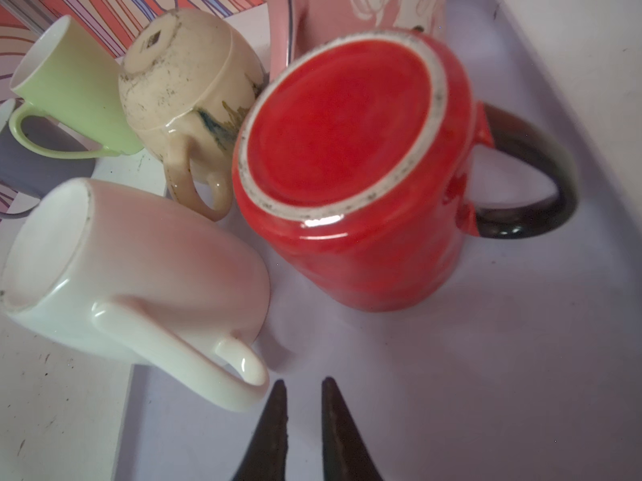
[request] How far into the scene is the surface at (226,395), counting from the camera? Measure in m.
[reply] approx. 0.109m
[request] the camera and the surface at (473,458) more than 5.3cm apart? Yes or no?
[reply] yes
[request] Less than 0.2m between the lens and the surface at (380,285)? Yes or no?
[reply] yes
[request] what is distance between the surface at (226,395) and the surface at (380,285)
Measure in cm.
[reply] approx. 7.6cm
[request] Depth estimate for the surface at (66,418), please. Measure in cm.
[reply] approx. 19.6cm
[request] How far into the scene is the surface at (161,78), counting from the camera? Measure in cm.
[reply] approx. 14.5cm
